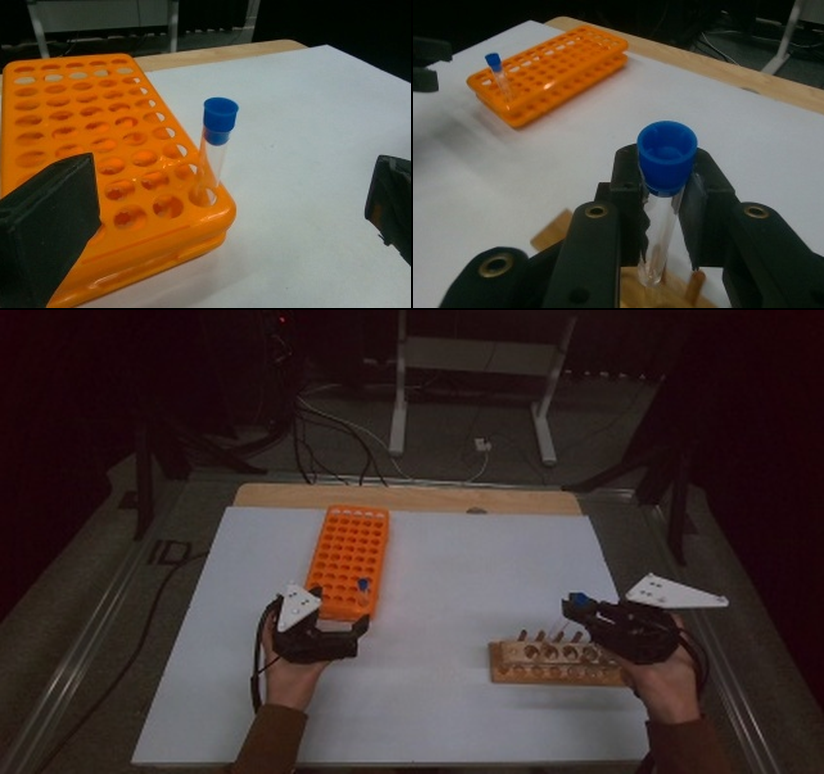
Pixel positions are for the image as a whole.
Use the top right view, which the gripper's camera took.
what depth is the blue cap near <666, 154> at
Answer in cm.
8.7
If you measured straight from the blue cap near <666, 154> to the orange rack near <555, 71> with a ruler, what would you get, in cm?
38.1
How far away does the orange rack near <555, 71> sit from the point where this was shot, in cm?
42.3
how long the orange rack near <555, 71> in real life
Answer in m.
0.245
